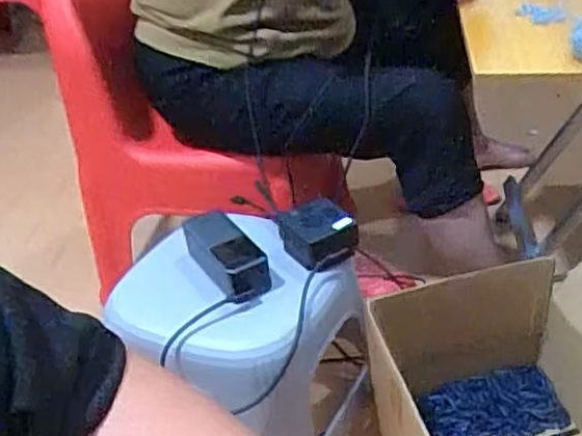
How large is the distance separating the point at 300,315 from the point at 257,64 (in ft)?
1.362

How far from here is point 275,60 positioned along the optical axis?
1051 mm

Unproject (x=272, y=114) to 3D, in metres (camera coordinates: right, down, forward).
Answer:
(-0.021, -0.162, 1.150)

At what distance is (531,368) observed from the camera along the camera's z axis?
1.018m

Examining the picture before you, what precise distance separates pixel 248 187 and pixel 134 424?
806 mm

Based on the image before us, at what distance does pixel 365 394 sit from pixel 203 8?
58.3 cm

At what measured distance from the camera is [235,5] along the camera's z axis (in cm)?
97.1

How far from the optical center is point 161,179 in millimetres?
1170

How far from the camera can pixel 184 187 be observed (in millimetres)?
1153

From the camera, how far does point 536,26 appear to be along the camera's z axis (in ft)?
3.195

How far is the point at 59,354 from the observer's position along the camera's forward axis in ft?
0.923

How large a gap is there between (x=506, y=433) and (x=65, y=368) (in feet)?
2.637

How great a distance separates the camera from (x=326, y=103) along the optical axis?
1165 millimetres

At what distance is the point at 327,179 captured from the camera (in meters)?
1.195

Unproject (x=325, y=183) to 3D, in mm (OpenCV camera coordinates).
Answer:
(66, -57, 1205)

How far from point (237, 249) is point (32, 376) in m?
0.571

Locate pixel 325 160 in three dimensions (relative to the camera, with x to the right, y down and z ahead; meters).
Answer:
(0.065, -0.093, 1.170)
